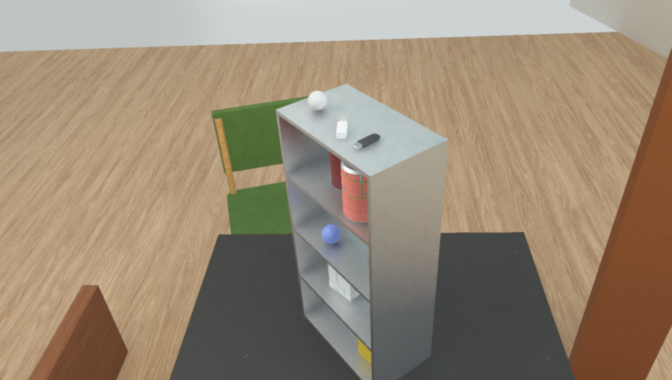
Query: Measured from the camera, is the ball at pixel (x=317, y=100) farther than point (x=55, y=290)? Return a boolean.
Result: False
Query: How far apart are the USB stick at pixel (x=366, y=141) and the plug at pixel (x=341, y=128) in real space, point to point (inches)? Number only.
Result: 2.2
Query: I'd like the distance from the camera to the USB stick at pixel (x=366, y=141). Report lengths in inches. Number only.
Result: 34.9
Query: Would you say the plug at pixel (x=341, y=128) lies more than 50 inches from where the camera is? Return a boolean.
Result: False
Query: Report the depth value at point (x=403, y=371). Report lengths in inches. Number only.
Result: 47.0
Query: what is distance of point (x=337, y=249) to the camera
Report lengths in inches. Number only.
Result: 43.8
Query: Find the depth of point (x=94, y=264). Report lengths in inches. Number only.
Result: 105.5
